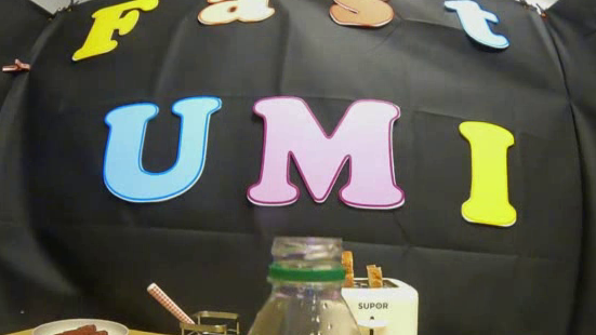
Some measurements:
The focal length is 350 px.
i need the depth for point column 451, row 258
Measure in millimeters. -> Point column 451, row 258 sits about 696 mm away.
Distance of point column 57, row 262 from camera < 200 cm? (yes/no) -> yes
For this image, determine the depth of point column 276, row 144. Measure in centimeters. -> It's about 81.4 cm away.
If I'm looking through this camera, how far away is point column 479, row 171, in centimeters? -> It's roughly 76.7 cm from the lens.
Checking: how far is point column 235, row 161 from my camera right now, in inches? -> 31.8 in.
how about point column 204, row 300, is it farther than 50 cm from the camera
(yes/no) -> yes
